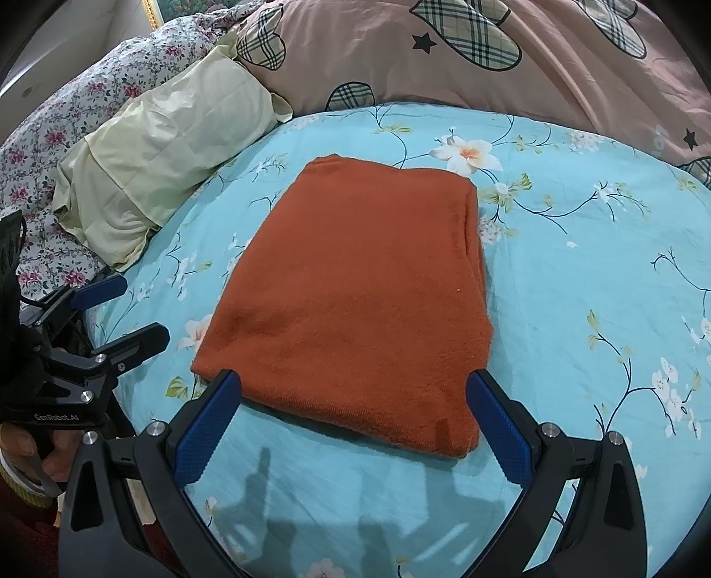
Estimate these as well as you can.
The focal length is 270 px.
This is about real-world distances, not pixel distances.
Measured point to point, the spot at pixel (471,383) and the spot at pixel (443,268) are 11.4 cm apart.
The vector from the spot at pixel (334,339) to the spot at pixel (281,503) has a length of 13.1 cm.
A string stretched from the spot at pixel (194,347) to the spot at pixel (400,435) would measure 22.2 cm.
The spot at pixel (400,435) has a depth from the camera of 14.5 cm.
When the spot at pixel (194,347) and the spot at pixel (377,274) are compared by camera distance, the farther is the spot at pixel (194,347).
